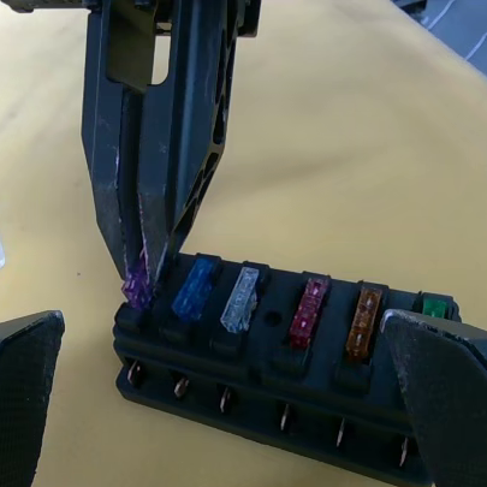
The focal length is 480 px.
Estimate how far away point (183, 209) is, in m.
0.124
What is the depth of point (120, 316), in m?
0.141
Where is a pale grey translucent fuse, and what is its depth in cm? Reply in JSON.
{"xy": [243, 300], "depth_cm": 13.4}
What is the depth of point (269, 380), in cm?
12.5
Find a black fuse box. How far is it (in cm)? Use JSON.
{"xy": [324, 405], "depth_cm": 12.2}
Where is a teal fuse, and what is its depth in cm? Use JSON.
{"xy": [190, 301], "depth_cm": 13.6}
